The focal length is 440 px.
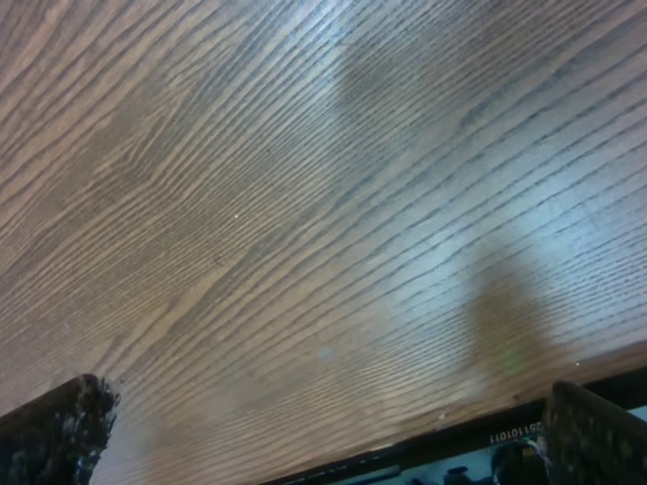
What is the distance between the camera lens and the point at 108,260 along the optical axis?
310mm

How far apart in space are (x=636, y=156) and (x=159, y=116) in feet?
0.814

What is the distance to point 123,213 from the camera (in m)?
0.286

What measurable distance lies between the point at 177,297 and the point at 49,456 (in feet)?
0.812

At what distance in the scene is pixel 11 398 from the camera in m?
0.433

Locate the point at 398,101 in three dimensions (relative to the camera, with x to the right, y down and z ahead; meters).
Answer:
(0.037, -0.070, 0.216)

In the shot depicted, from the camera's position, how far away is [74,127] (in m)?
0.259

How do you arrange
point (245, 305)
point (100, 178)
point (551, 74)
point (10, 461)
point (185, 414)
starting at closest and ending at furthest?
point (10, 461) → point (551, 74) → point (100, 178) → point (245, 305) → point (185, 414)

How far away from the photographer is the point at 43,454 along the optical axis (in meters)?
0.074

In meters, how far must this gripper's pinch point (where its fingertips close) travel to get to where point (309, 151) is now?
0.167

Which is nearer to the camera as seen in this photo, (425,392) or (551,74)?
(551,74)

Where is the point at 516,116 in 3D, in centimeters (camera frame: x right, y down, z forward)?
(9.4, -6.1, 20.8)

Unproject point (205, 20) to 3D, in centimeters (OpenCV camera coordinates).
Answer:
(-5.8, -10.8, 21.3)

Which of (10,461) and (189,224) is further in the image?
(189,224)

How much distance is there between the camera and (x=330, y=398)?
342 millimetres

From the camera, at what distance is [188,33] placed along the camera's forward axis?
0.716 feet

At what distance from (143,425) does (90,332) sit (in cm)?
11.7

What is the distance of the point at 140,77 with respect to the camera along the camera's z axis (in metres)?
0.235

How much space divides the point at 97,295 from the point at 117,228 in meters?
0.072

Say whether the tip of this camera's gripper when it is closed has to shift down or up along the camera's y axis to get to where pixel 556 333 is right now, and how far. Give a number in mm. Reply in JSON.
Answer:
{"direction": "down", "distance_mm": 23}

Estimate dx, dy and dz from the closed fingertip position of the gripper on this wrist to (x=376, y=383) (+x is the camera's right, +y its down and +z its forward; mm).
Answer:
(38, 70, 229)

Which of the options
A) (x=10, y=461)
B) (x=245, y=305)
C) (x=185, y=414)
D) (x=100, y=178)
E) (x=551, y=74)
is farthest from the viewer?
(x=185, y=414)

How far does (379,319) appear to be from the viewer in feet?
0.956

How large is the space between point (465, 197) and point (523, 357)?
0.410 feet

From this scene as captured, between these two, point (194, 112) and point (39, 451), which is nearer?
point (39, 451)

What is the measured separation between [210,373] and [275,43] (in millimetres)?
257

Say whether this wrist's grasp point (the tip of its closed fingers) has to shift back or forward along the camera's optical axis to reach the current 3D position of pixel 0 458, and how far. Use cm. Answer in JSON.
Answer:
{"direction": "back", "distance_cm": 3.1}
